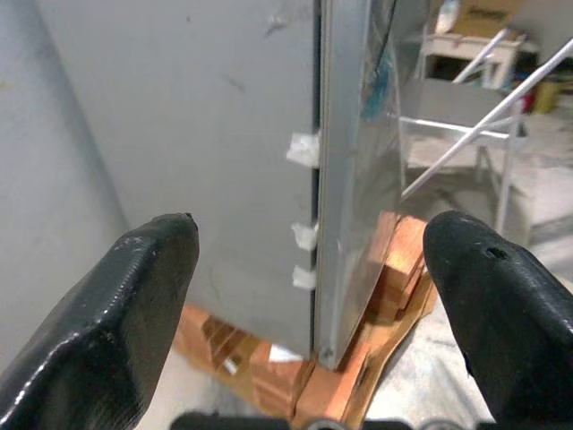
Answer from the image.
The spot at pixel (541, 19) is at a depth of 0.998 meters.
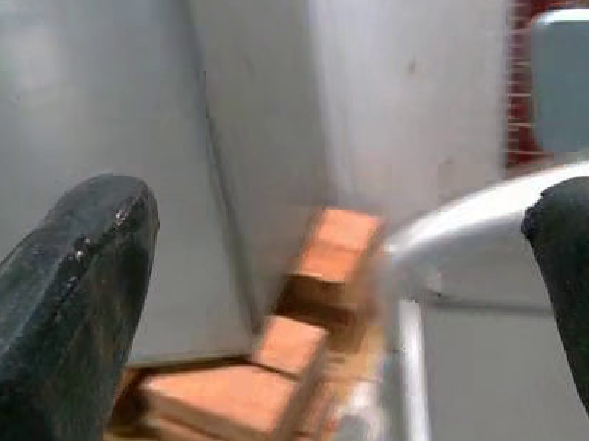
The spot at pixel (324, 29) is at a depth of 0.918 meters.
